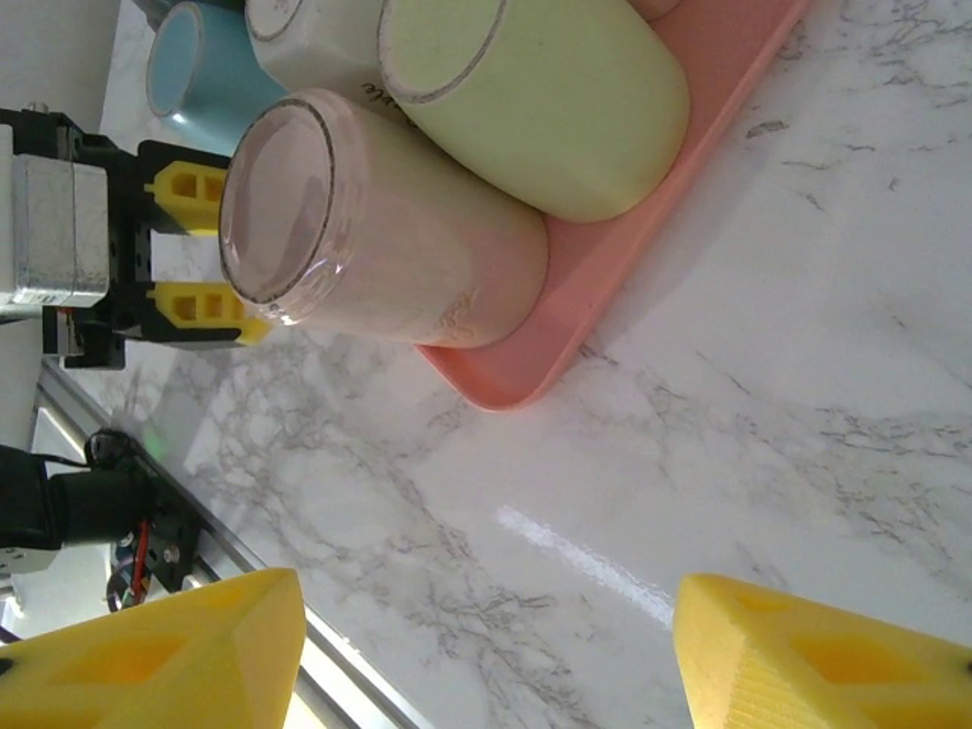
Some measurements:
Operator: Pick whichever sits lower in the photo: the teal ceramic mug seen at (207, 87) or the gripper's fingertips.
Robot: In the photo, the gripper's fingertips appear lower than the teal ceramic mug seen at (207, 87).
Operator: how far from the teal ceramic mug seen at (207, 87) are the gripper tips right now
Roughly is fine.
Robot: I estimate 289 mm.
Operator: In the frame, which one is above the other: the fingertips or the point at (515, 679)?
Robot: In the frame, the fingertips are above the point at (515, 679).
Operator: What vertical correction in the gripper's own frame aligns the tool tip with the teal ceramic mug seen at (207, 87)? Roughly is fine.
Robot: The gripper should go 76 mm up.
